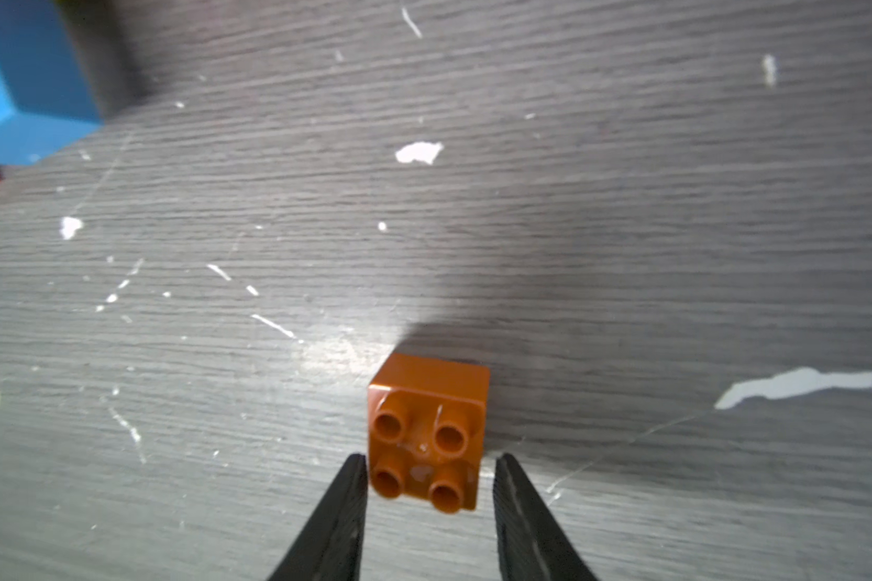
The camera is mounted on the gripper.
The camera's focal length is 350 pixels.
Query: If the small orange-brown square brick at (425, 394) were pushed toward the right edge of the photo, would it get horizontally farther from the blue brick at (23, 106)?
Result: Yes
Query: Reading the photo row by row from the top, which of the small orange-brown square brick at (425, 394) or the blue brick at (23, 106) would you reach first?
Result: The blue brick
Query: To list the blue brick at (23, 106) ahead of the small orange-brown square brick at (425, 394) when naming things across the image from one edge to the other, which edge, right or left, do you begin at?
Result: Left
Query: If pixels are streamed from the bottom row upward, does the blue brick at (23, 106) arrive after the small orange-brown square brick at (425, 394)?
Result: Yes
